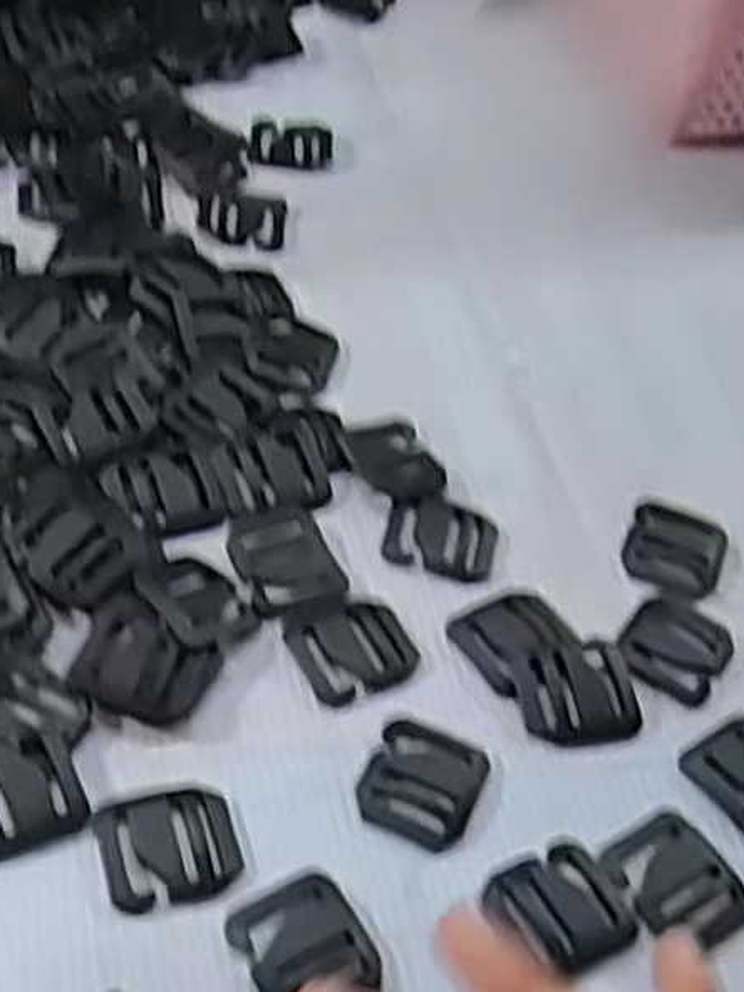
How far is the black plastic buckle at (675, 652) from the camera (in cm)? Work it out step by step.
Endpoints: (629, 619), (719, 676)
Physical span ≈ 3.2 cm
Span in pixels = √((719 − 629)² + (676 − 619)²) = 107 px
Focal length ≈ 1300 px
Distance = focal length × physical span / span in pixels = 1300 × 3.2 / 107 = 38.9 cm
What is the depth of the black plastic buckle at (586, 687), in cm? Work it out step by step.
Endpoints: (515, 700), (638, 700)
Physical span ≈ 3.5 cm
Span in pixels = 638 − 515 = 123 px
Distance = focal length × physical span / span in pixels = 1300 × 3.5 / 123 = 37.0 cm
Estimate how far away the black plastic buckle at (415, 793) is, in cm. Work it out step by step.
Endpoints: (367, 762), (474, 810)
Physical span ≈ 3.2 cm
Span in pixels = √((474 − 367)² + (810 − 762)²) = 117 px
Distance = focal length × physical span / span in pixels = 1300 × 3.2 / 117 = 35.6 cm
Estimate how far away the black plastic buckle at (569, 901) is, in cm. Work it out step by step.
Endpoints: (518, 861), (602, 962)
Physical span ≈ 3.3 cm
Span in pixels = √((602 − 518)² + (962 − 861)²) = 131 px
Distance = focal length × physical span / span in pixels = 1300 × 3.3 / 131 = 32.7 cm
